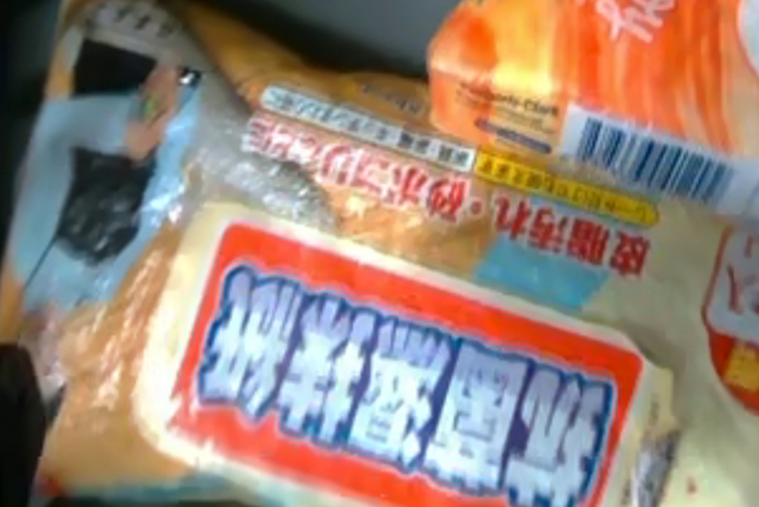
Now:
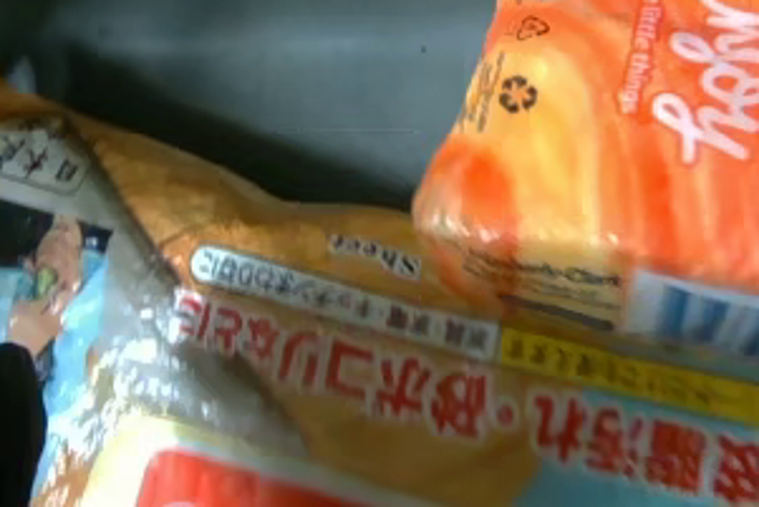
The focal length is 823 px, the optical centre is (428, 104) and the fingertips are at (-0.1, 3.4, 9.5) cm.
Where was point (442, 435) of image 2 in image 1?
[432, 219]
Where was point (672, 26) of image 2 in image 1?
out of view
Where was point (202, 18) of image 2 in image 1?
out of view
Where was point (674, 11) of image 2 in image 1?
out of view
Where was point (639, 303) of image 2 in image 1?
[568, 129]
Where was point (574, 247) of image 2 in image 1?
[531, 85]
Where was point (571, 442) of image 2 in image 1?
[518, 228]
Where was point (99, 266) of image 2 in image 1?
[191, 97]
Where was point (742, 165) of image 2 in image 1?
[647, 45]
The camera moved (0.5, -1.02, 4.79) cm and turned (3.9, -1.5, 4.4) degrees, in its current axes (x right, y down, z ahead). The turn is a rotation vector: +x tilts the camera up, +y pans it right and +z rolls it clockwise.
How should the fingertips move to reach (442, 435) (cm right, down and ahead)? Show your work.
Same point in image 1: (432, 219)
Lens distortion: small
With the camera's turn undone = (432, 219) rotated by (-3.9, 1.5, -4.4) degrees = (465, 275)
Parallax in y = 275 - 435 = -160 px
Pixels from centre = 275 - 104 = 171 px
Depth = (focal length × move down - pixels from centre × move ahead) / parallax = (823 × (-1.02) - 171 × 4.79) / (-160) = (-839.46 - 819.09) / (-160) = -1658.55 / (-160) = 10.4 cm
Right of the camera = (x - centre x) × depth / focal length = (442 - 428) × 10.4 / 823 = 0.2 cm
Down from the camera = (y - centre y) × depth / focal length = (435 - 104) × 10.4 / 823 = 4.2 cm
Offset = (right, down, depth) - fingertips = (0.2, 4.2, 10.4) - (-0.1, 3.4, 9.5) = (0.3, 0.8, 0.9) cm
Would closing now pinch that exact spot? maybe
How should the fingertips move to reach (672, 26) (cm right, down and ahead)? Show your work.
Same point in image 1: out of view, so can't triangulate
Estimated depth ≈ 10.3 cm
Right of the camera = (x - centre x) × depth / focal length = (672 - 428) × 10.3 / 823 = 3.1 cm
Down from the camera = (y - centre y) × depth / focal length = (26 - 104) × 10.3 / 823 = -1.0 cm
Offset = (right, down, depth) - fingertips = (3.1, -1.0, 10.3) - (-0.1, 3.4, 9.5) = (3.2, -4.4, 0.8) cm
Would closing now pinch that exact spot? no
